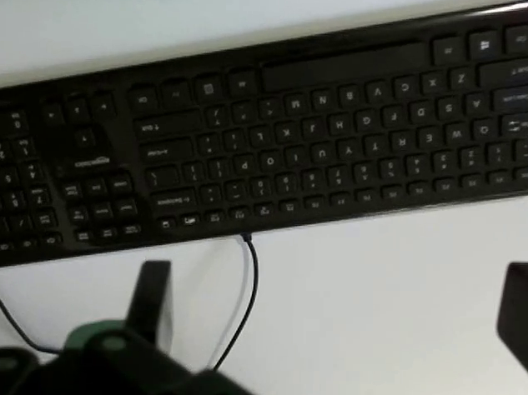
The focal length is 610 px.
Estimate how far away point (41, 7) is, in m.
0.427
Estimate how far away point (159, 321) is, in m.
0.129
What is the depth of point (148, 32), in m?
0.431
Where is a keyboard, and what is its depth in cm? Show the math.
Position in the image: (381, 118)
Opposite edges: (230, 49), (259, 230)
Apparent size = √((259 − 230)² + (230 − 49)²) = 183 px
Real size ≈ 13.5 cm
Distance from the camera = focal length × real size ÷ apparent size = 610 × 13.5 ÷ 183 = 45.0 cm
